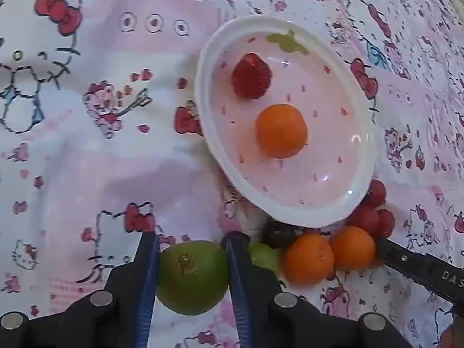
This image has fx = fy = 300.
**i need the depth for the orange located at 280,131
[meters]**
The camera is 0.219 m from the orange located at 280,131.

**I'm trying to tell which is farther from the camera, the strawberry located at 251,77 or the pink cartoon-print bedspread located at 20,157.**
That would be the strawberry.

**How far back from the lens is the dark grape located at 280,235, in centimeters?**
It's roughly 21.6 cm from the lens.

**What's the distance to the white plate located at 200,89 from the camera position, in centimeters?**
Approximately 21.2 cm.

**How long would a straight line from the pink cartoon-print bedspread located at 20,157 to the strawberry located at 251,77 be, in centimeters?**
Approximately 17.8 cm.

